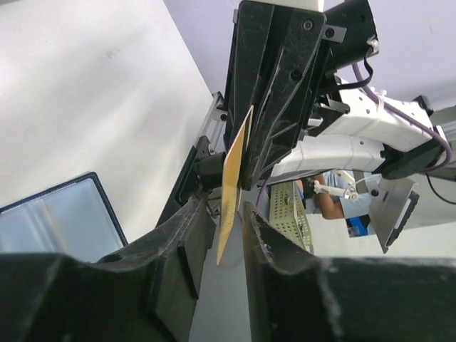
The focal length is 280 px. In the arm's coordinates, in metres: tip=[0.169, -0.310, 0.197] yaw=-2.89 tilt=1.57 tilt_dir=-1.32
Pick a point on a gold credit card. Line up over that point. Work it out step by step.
Gold credit card: pixel (231, 192)
Going straight down, the gripper lands at: (11, 255)
Offset right in the picture ≈ 0.007 m
Offset up in the picture ≈ 0.008 m
Picture right, in the arm's axes = (cos(yaw), sin(yaw)) = (cos(-2.89), sin(-2.89)) = (-0.969, -0.249)
Picture up, in the arm's axes = (-sin(yaw), cos(yaw)) = (0.249, -0.969)
Move = offset right × picture right + offset up × picture up = 0.007 × (-0.969, -0.249) + 0.008 × (0.249, -0.969) = (-0.005, -0.009) m
New position = tip + move = (0.169, -0.310) + (-0.005, -0.009) = (0.164, -0.319) m
Length of the move = √((-0.005)² + (-0.009)²) = 0.010 m
Lined up before moving (within 0.02 m)? 0.010 < 0.02, so yes
